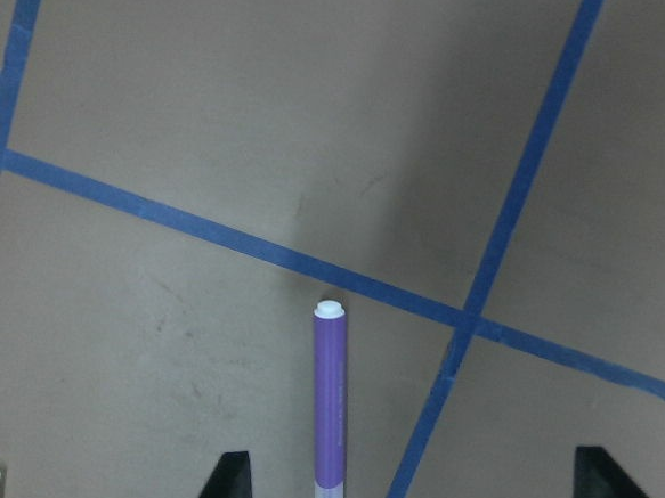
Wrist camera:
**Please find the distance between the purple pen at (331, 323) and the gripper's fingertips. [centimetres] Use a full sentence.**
The distance from the fingertips to the purple pen is 10.8 cm.

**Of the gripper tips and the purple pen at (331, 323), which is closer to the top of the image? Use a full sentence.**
The purple pen at (331, 323) is closer to the top edge than the gripper tips.

